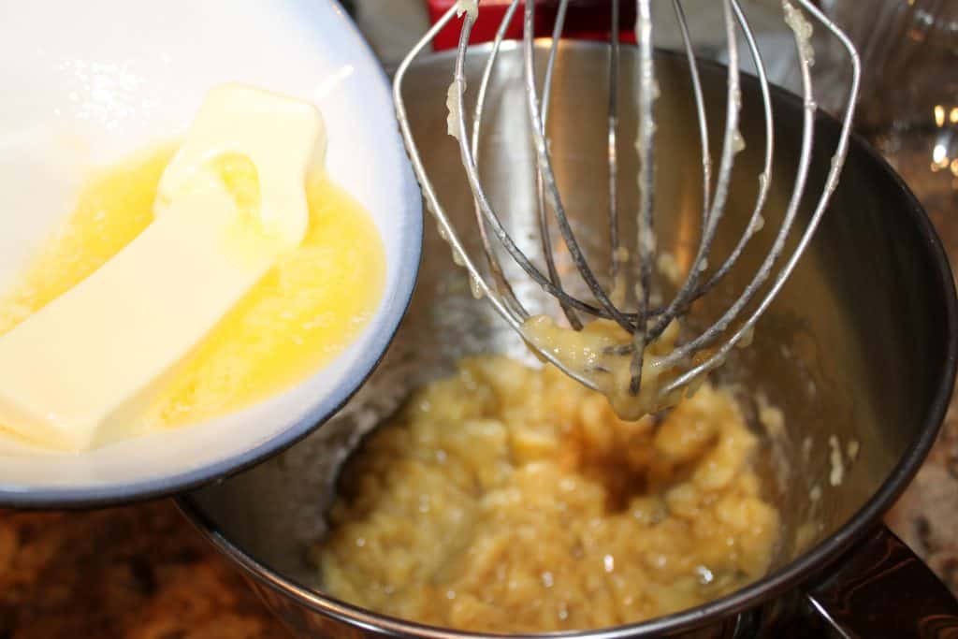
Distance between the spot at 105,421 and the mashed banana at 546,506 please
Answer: around 17.1 centimetres
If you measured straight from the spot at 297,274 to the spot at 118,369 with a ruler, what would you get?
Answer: around 5.2 centimetres
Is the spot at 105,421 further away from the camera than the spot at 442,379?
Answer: no
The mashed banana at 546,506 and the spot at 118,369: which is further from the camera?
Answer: the mashed banana at 546,506
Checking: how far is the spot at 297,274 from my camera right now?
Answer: around 33.4 centimetres
